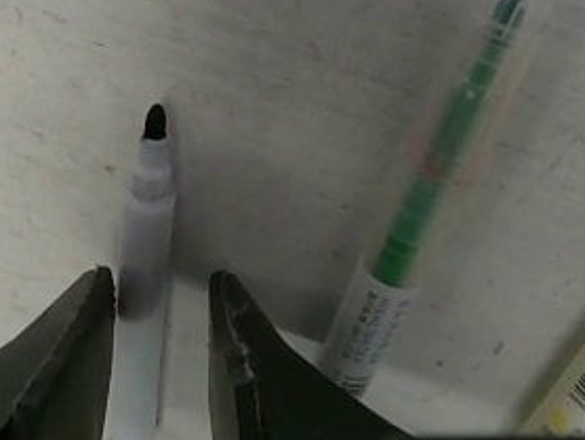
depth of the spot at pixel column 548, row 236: 12.2 cm.
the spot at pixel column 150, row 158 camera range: 13.3 cm.
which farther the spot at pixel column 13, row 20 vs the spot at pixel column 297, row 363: The spot at pixel column 13, row 20.
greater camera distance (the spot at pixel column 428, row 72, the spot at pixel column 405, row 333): The spot at pixel column 405, row 333.
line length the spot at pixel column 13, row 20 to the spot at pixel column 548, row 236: 8.9 cm.
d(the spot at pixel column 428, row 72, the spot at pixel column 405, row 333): 4.8 cm.
